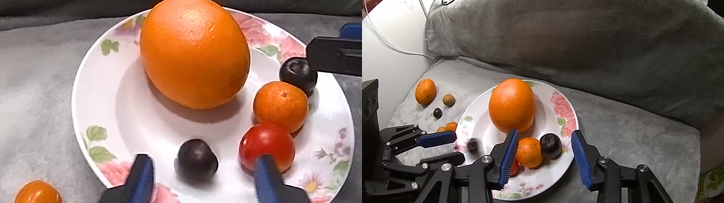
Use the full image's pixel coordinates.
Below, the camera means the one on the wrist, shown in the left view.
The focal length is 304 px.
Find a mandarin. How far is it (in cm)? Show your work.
Location: (281, 105)
Edges: (254, 97), (307, 114)
Size in pixels = √((307 - 254)² + (114 - 97)²) = 56 px
Actual size ≈ 3.6 cm
Distance = focal length × actual size / size in pixels = 304 × 3.6 / 56 = 19.5 cm
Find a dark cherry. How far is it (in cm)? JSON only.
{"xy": [196, 160], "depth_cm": 15.0}
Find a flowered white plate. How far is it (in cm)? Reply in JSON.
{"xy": [122, 110], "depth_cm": 18.2}
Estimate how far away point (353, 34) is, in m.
0.184
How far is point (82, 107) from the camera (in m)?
0.160
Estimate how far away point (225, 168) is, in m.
0.181
